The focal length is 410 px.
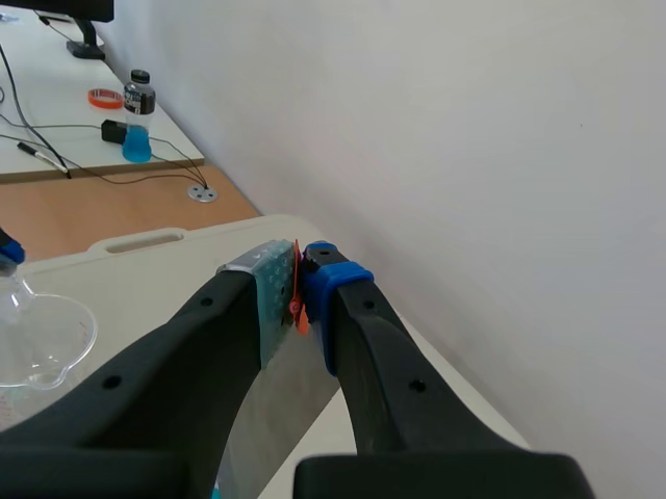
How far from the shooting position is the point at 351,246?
0.849 metres

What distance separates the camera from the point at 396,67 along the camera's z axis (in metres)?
0.667

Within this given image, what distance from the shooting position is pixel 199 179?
1065 mm

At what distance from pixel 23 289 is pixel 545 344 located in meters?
0.642

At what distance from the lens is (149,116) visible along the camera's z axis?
38.53 inches

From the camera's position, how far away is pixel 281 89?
88.3 cm

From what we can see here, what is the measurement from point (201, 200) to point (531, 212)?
2.458ft

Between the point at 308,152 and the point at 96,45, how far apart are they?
3.494 feet

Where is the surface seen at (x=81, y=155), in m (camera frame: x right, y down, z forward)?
(-0.618, -0.219, 0.966)

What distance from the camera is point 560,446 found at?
610 millimetres

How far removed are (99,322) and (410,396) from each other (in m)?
0.469

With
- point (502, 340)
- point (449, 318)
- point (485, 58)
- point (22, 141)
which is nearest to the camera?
point (485, 58)

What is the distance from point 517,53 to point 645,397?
18.92 inches

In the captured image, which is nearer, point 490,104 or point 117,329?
point 117,329

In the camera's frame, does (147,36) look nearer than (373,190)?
No

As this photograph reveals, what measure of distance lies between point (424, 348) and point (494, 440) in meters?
0.529

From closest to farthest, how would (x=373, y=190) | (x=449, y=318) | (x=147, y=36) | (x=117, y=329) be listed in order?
(x=117, y=329) < (x=449, y=318) < (x=373, y=190) < (x=147, y=36)

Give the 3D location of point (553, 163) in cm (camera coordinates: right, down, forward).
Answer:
(28.3, -11.0, 53.6)

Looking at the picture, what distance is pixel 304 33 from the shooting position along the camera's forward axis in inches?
31.27

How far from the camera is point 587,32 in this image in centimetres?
47.5

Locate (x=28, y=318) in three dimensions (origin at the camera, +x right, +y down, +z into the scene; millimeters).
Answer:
(-273, 63, 353)

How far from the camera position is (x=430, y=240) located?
706 mm

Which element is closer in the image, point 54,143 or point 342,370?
point 342,370
